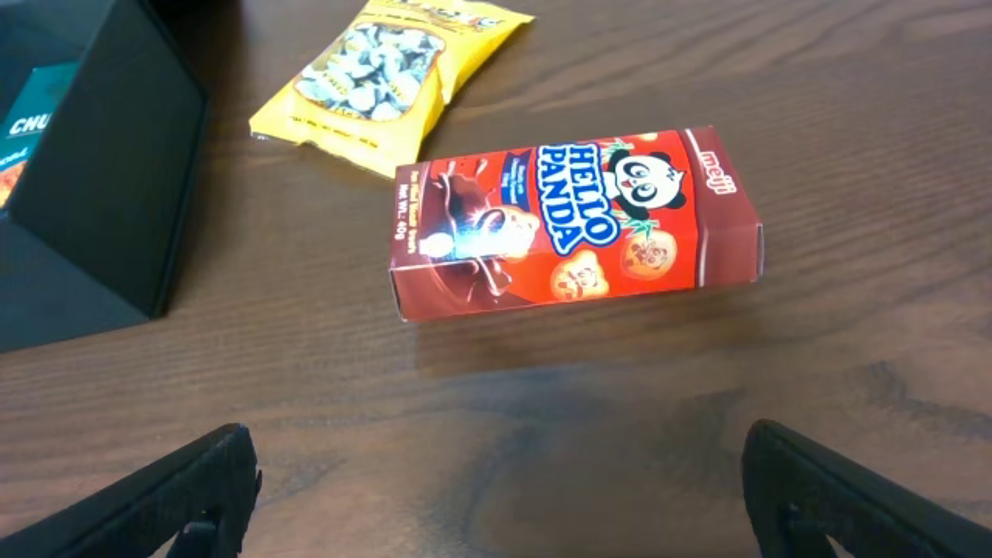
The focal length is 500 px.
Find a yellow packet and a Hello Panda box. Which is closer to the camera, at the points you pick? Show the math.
Yellow packet: pixel (360, 106), depth: about 27.9 cm
Hello Panda box: pixel (608, 217), depth: about 19.1 cm
Depths: 19.1 < 27.9
Closer: Hello Panda box
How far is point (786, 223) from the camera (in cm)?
22.8
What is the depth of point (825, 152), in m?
0.248
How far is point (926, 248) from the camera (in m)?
0.213
